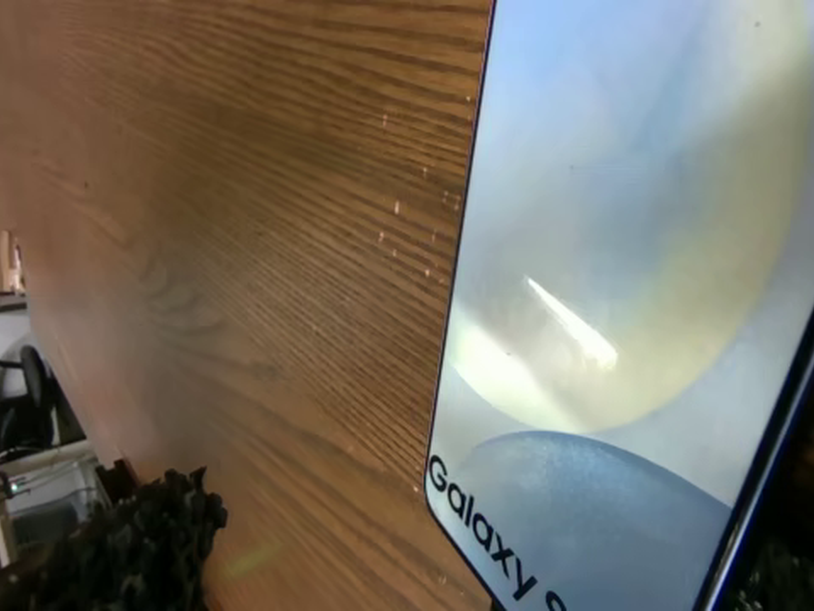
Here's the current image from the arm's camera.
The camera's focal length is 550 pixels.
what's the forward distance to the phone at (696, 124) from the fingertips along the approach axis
10 mm
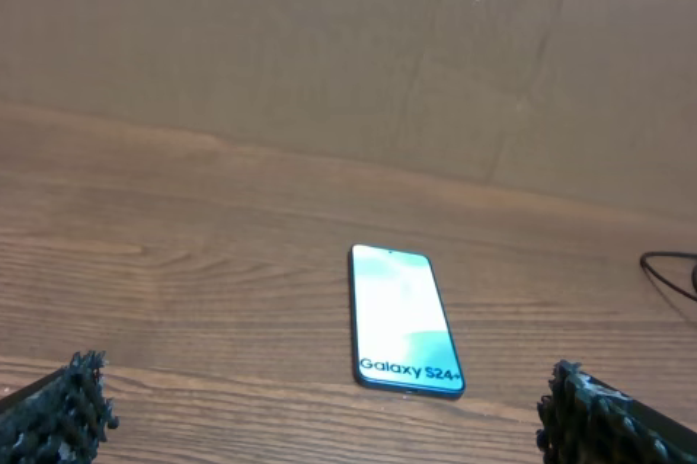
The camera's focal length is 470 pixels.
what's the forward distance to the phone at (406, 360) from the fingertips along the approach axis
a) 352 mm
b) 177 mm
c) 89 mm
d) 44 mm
b
